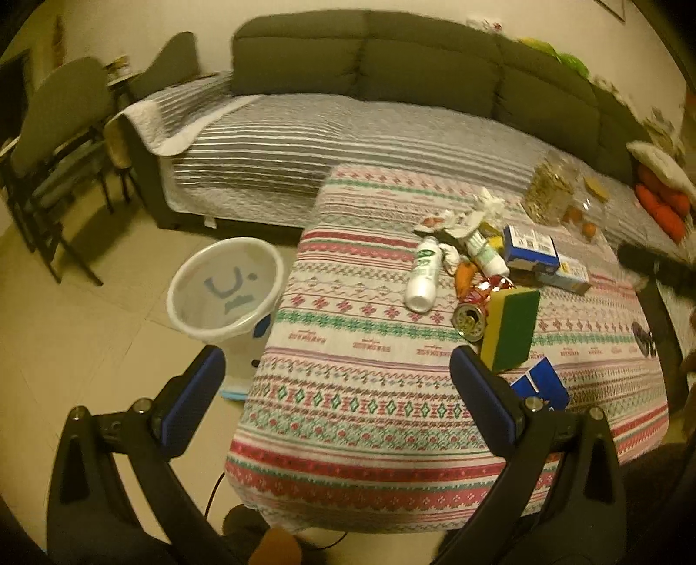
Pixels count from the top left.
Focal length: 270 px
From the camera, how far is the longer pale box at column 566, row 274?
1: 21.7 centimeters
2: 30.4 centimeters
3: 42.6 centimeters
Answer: 2
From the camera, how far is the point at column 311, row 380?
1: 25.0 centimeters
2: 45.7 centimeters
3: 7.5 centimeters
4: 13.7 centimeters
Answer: 1
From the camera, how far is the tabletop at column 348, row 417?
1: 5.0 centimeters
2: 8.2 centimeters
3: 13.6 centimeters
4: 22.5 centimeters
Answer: 4
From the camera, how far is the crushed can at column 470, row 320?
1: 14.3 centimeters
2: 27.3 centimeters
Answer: 2
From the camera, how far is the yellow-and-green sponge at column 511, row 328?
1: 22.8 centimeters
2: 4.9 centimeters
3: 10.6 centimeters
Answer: 1
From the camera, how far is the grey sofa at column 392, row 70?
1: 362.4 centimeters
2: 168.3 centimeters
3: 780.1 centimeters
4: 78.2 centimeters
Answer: 4
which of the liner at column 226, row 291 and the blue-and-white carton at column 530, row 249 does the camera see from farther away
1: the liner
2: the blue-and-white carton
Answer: 1
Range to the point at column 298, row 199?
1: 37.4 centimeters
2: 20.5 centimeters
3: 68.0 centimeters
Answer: 3
